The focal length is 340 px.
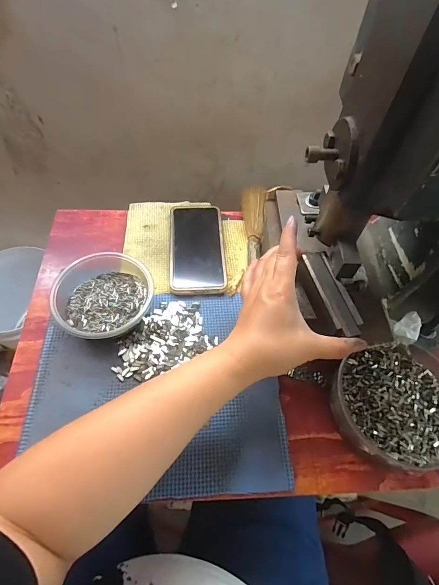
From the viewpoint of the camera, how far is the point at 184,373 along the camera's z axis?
0.29 metres

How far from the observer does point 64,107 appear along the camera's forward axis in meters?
0.60

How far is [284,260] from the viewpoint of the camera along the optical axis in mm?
318

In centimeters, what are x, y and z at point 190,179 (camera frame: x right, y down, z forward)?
(-5.9, -23.4, 69.7)

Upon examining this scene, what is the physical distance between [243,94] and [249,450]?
526 millimetres

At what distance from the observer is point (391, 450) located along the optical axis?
1.117 feet

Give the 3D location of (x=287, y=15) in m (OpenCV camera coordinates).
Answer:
(0.091, -0.371, 0.452)

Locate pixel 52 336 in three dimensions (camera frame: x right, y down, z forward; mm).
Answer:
(-202, 54, 410)

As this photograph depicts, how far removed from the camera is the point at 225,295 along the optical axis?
17.85 inches

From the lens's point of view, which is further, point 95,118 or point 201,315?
point 95,118

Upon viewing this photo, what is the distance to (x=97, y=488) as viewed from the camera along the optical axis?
241 mm

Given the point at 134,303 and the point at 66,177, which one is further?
the point at 66,177

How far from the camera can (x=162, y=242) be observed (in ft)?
1.63

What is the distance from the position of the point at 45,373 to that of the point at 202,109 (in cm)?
47.9

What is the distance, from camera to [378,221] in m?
0.43

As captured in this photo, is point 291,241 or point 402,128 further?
point 291,241

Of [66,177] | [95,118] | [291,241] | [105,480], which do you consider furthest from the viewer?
[66,177]

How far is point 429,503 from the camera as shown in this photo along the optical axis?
1.06 meters

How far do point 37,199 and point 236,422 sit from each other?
0.71 meters

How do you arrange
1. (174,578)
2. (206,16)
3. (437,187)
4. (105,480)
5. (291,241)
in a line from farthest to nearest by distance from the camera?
(206,16) > (174,578) > (291,241) > (105,480) > (437,187)

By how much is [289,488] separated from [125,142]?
627 mm

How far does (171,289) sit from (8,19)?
0.47 metres

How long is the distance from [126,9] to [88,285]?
0.38m
